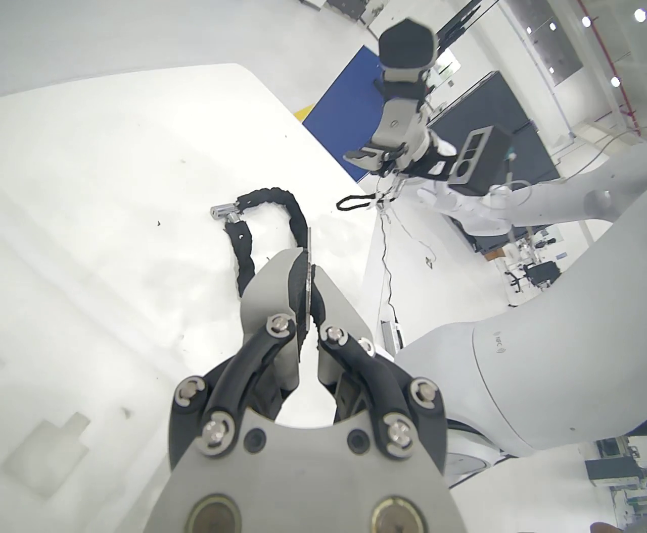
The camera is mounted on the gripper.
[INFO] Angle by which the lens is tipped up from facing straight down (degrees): 52
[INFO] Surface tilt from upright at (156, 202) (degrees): 90
